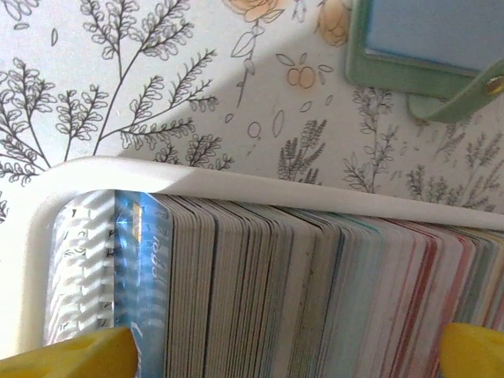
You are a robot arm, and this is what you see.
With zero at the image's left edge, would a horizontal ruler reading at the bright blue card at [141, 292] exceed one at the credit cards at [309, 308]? no
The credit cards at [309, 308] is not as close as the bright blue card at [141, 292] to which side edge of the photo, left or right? left
